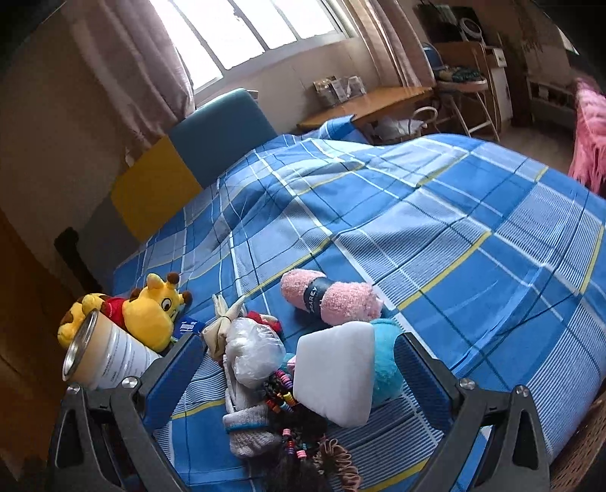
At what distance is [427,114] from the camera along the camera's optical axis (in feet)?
2.339

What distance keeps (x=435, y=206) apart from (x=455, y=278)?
0.423 ft

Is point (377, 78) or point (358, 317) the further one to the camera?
point (377, 78)

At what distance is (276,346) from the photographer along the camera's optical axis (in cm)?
20.7

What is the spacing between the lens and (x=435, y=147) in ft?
1.274

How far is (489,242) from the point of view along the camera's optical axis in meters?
0.210

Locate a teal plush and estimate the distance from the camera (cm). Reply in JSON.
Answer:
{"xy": [386, 363], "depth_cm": 13.6}

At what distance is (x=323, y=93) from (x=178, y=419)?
138.5cm

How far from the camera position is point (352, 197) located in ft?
1.301

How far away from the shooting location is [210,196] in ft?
2.383

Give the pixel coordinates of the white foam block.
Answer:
(335, 373)

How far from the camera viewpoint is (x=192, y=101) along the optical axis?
786 millimetres

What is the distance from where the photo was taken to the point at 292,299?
27.6 cm

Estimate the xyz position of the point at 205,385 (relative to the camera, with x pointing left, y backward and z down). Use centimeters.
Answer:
(12.6, -26.9, 16.5)

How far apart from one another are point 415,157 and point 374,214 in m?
0.193

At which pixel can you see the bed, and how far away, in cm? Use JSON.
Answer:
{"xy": [473, 212], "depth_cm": 24.8}

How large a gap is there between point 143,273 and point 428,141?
848 mm

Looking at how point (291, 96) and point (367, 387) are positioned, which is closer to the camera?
point (367, 387)

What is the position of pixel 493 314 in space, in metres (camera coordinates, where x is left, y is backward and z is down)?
(-0.188, -0.161, 0.048)

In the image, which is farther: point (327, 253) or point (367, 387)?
point (327, 253)
